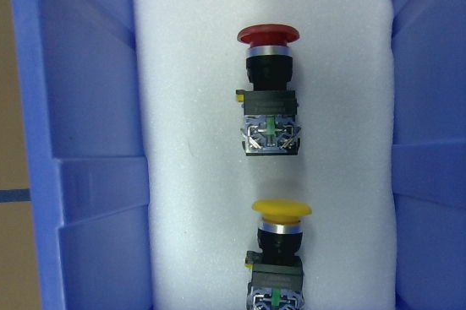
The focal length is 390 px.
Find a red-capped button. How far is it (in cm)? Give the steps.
Pixel: (261, 35)
Edge pixels: (238, 36), (298, 34)
Size in the image = √((298 - 238)² + (36 - 34)²) = 60 px
True size ≈ 3.7 cm
Depth = focal length · true size / size in the image = 390 · 3.7 / 60 = 24.1 cm
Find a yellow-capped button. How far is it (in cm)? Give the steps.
Pixel: (276, 210)
Edge pixels: (258, 212), (311, 212)
Size in the image = 311 - 258 = 53 px
True size ≈ 3.4 cm
Depth = focal length · true size / size in the image = 390 · 3.4 / 53 = 25.0 cm
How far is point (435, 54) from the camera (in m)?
0.197
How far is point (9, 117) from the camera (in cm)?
30.0
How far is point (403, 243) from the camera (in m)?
0.257
